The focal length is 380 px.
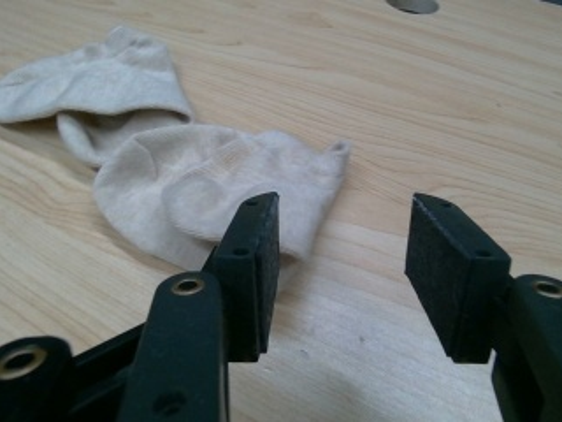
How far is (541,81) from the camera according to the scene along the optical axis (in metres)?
0.260

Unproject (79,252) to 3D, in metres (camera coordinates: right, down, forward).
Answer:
(-0.083, 0.017, 0.165)

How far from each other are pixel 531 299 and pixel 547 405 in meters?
0.017

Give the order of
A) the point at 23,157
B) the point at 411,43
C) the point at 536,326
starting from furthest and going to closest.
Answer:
the point at 411,43 → the point at 23,157 → the point at 536,326

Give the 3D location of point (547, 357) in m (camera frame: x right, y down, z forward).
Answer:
(0.039, 0.021, 0.052)

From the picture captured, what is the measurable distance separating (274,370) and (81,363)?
8.2 centimetres

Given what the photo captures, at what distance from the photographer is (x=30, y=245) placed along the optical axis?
16.7cm

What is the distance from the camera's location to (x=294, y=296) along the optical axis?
153mm

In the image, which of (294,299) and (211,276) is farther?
(294,299)

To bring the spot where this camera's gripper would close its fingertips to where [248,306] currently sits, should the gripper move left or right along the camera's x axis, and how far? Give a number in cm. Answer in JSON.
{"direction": "left", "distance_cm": 2.5}

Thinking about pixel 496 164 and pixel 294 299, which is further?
pixel 496 164

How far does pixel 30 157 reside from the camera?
201 millimetres

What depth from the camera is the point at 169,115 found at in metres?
0.196

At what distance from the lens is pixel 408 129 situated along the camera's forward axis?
221 mm

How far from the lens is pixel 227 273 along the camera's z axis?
7.4 cm

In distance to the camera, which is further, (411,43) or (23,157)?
(411,43)

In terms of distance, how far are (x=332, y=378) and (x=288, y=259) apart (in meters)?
0.048

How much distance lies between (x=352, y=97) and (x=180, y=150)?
0.115m

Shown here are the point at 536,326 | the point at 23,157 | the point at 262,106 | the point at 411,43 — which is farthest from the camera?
the point at 411,43

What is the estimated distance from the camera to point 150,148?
0.181 metres

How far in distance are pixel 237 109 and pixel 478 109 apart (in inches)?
6.01

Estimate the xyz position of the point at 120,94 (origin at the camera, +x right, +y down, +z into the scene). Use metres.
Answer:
(-0.080, -0.059, 0.199)

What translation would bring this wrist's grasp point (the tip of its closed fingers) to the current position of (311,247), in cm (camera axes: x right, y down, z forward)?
(-0.5, 0.9, 5.6)

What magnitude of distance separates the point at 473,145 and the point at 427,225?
0.154 m

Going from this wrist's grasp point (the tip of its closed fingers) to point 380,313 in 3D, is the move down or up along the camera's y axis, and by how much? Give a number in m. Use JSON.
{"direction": "down", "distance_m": 0.034}

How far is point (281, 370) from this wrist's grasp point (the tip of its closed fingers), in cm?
5.8

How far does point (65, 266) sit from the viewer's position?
0.528ft
